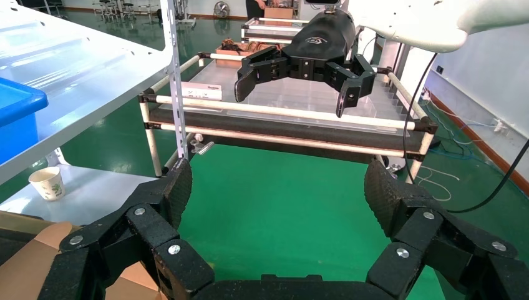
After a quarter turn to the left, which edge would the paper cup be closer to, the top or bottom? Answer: bottom
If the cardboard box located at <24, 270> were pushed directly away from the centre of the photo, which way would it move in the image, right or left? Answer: left
